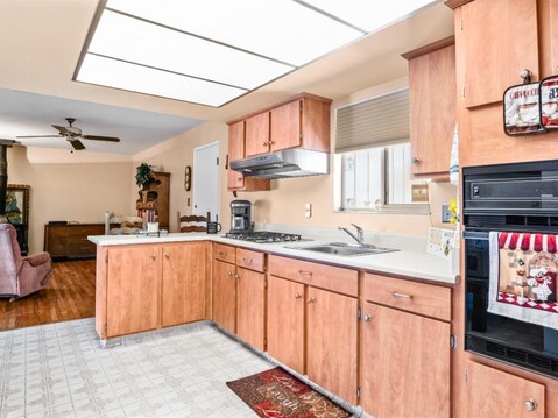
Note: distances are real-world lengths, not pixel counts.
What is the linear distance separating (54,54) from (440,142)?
2.55m

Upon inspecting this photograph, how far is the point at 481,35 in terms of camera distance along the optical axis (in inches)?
55.4

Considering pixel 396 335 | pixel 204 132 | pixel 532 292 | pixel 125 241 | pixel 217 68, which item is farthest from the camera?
pixel 204 132

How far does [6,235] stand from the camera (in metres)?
4.22

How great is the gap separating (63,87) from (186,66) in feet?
4.35

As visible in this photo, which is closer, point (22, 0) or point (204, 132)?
point (22, 0)

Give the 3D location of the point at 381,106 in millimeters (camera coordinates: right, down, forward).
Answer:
(794, -791, 2666)

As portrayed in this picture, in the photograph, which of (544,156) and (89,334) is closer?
(544,156)

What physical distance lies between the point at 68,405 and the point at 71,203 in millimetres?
7156

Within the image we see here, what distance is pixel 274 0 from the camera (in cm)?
168

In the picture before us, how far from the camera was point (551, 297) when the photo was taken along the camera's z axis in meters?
1.17

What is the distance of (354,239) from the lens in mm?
2668

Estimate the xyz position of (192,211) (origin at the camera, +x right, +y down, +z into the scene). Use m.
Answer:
(-1.36, 0.04, 5.59)

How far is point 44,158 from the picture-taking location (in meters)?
7.91

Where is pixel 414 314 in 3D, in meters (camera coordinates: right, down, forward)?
(0.64, 0.50, 1.64)

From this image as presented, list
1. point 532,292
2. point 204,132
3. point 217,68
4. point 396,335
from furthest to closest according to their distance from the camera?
point 204,132
point 217,68
point 396,335
point 532,292

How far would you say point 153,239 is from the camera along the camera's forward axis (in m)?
3.16

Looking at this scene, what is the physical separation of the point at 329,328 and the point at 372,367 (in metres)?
0.35

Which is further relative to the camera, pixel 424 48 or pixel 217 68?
pixel 217 68

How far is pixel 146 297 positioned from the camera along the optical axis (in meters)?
3.12

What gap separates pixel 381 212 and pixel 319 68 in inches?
45.2

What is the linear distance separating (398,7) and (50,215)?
339 inches

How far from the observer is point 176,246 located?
327cm
